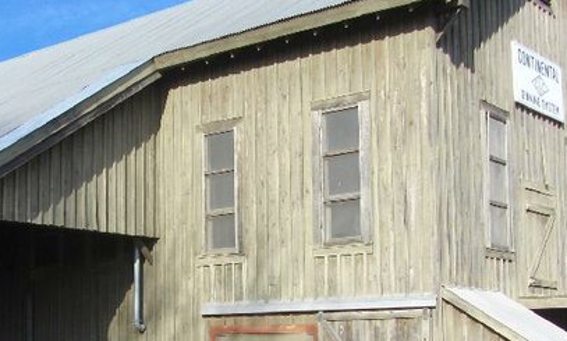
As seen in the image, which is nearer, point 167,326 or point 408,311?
point 408,311

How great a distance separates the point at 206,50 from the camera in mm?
18222

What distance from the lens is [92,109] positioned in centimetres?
1735

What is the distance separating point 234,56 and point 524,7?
5.57 m

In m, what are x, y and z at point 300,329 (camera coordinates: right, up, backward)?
(0.27, -2.59, -16.88)

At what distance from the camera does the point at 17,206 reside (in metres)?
15.9

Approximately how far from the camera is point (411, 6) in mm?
16024

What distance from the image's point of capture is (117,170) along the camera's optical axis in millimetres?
18146

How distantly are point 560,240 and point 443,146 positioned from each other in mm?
4985

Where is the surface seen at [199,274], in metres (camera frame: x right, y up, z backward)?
(-1.49, -1.86, -18.32)

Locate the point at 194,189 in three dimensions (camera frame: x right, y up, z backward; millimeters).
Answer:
(-1614, -352, -18647)

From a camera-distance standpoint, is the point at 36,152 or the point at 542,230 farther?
the point at 542,230

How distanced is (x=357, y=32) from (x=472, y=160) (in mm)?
2808

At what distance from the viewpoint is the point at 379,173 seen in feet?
53.6

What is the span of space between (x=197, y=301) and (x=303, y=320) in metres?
2.32

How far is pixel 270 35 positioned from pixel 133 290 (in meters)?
5.49

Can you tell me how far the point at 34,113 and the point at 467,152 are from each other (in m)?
7.49

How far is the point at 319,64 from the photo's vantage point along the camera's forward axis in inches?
680

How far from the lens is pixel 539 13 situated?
66.5 ft

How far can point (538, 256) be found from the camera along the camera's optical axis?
18816 millimetres

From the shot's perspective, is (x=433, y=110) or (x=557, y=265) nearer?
(x=433, y=110)
